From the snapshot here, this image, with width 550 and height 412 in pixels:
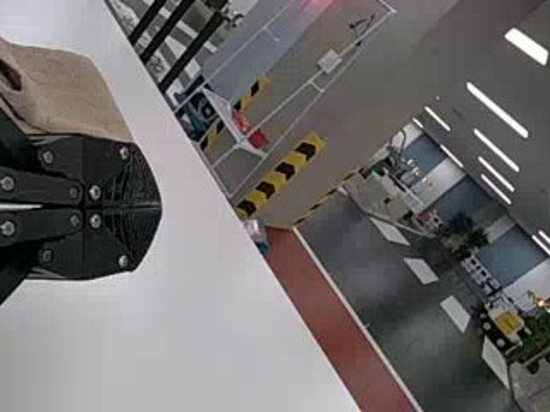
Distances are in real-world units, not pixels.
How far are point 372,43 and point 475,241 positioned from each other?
10.139m

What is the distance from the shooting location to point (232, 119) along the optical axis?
2402 mm

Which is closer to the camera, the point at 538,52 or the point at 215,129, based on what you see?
the point at 215,129

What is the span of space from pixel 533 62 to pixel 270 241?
3.348 meters

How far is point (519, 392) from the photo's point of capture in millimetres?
5572

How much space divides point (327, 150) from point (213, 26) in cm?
106.0

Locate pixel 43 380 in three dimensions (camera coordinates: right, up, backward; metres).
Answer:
(-0.158, -0.119, -0.258)

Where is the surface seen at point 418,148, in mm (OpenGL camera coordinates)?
(4060, 1632, -10419)

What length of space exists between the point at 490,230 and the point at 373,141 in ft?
31.684

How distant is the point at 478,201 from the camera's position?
33.947 feet

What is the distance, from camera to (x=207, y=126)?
113.08 inches

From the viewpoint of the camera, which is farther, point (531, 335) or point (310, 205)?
point (531, 335)

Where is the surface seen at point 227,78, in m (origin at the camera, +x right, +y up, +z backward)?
(-0.352, 0.957, -2.788)

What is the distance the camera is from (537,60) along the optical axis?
3.616m

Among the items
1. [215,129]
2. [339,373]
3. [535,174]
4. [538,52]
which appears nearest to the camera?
[339,373]

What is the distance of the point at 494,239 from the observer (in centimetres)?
1057.3

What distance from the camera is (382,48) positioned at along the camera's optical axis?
217.9 centimetres

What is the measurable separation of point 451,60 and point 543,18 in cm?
137.9

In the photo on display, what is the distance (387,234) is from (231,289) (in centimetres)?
704.4

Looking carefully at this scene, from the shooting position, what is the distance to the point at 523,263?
10.331 m

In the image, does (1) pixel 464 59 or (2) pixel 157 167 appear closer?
(2) pixel 157 167

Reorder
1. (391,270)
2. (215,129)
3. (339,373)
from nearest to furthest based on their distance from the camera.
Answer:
1. (339,373)
2. (215,129)
3. (391,270)

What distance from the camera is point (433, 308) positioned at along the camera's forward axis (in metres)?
5.663
